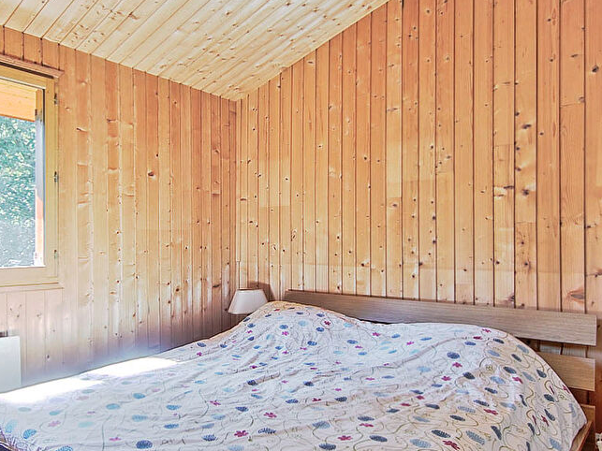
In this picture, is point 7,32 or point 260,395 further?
point 7,32

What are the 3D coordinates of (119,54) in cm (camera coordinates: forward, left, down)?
(309, 117, -106)

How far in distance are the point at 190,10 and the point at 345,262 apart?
72.7 inches

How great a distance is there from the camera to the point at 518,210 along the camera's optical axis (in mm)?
2913

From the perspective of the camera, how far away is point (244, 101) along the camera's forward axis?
4024mm

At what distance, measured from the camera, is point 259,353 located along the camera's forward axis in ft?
9.26

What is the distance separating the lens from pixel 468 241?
120 inches

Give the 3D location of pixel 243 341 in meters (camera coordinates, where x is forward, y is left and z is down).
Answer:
(3.03, 0.38, 0.72)

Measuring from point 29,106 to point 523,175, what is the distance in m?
2.74

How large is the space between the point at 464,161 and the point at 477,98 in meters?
0.35

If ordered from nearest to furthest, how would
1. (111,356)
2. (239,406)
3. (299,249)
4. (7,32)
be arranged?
(239,406) → (7,32) → (111,356) → (299,249)

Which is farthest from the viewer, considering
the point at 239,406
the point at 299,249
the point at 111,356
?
the point at 299,249

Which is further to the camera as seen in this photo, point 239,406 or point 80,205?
point 80,205

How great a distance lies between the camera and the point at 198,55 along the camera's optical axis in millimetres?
3330

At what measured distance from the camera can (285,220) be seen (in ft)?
12.4

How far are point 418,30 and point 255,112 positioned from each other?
1.31 meters

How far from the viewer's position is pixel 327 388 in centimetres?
215

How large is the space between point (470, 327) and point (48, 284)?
2302 mm

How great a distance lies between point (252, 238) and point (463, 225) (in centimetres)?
160

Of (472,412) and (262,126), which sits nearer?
(472,412)

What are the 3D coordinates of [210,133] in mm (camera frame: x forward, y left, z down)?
(3831, 742, -688)

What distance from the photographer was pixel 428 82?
3.21 metres

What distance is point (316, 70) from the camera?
3.65 m
